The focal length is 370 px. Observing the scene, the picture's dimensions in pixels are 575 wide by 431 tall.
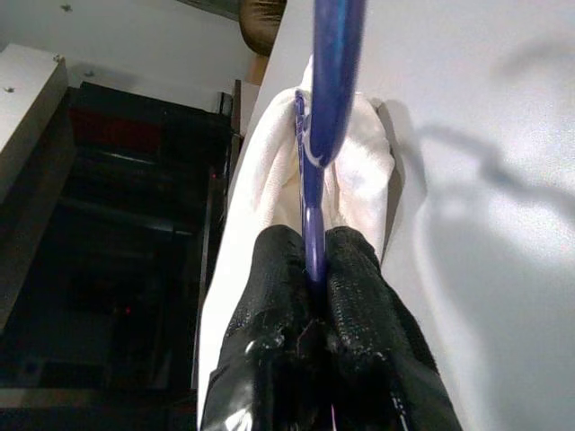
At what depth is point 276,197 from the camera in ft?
0.613

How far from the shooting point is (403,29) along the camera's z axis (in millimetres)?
234

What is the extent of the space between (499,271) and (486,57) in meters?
0.096

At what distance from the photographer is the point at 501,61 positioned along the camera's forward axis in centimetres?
15.4

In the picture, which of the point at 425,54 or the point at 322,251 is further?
the point at 425,54

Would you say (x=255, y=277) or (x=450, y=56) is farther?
(x=450, y=56)

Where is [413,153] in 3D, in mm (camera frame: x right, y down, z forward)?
(71, -32, 202)

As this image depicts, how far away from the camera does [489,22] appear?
0.539 feet

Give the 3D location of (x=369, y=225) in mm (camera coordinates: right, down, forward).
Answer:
(48, 9, 213)

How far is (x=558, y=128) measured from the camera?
0.126 m

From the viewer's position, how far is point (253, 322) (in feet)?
0.206

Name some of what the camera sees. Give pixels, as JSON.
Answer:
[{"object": "purple wire", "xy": [327, 81]}]

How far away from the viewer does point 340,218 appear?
222 millimetres

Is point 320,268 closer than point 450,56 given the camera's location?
Yes

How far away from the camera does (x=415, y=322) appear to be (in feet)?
0.213

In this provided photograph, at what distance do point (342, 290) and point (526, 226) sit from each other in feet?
0.331

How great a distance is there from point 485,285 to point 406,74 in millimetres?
139

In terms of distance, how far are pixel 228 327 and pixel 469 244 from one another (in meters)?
0.127
